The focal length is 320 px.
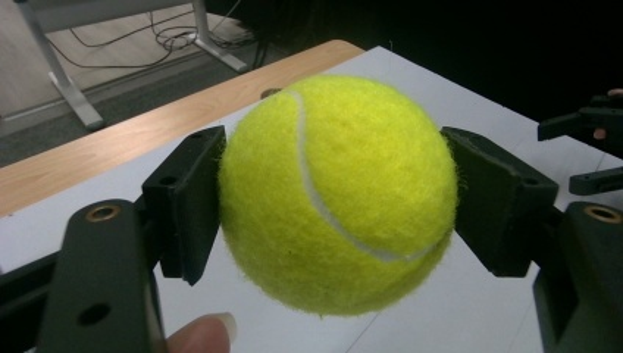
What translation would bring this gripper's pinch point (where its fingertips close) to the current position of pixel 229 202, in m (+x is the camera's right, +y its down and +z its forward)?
(-0.027, 0.012, -0.019)

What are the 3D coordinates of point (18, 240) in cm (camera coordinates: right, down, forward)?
(-26.1, 5.7, 28.2)

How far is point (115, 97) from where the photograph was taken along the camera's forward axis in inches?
61.38

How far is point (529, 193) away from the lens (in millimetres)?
76

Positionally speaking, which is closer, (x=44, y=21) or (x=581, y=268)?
(x=581, y=268)

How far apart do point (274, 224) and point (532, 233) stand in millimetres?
65

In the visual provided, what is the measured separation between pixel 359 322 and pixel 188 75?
1791mm

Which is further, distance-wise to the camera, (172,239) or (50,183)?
(50,183)

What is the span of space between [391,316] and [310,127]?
0.236m

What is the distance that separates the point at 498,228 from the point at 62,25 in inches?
72.16

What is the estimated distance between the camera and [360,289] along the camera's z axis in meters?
0.080

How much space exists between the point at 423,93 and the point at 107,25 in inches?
91.84

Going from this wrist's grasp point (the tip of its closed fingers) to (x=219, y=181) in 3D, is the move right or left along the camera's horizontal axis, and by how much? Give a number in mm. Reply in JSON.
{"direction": "left", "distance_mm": 32}

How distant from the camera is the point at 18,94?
1490 mm

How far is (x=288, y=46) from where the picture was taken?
191.6 cm

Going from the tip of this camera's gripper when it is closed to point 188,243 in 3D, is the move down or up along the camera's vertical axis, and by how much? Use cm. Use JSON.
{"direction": "down", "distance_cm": 2.1}

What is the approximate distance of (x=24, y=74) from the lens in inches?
63.45

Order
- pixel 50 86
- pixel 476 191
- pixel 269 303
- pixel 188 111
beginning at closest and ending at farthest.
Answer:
1. pixel 476 191
2. pixel 269 303
3. pixel 188 111
4. pixel 50 86

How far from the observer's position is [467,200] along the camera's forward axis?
3.75 inches

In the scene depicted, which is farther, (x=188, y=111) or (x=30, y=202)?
(x=188, y=111)

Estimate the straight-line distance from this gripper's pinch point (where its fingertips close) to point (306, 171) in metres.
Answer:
0.033

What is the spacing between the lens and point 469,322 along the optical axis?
0.879 feet

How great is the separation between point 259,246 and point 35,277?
4.8 cm

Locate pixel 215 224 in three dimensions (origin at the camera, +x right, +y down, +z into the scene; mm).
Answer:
(-29, 14, 96)

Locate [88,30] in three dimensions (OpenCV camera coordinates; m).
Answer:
(-1.408, -0.927, 2.000)

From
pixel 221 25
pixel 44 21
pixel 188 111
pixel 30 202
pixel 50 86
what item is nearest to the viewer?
pixel 30 202

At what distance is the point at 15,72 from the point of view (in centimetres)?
161.0
